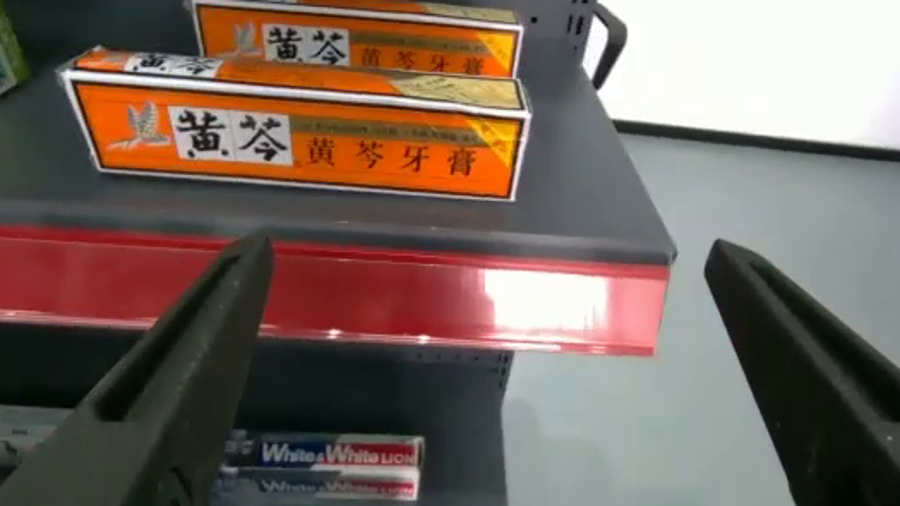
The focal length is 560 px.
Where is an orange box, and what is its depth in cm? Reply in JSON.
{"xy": [280, 24], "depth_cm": 32.9}
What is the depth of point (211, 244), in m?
0.24
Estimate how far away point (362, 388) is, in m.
0.65
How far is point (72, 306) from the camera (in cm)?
24.5
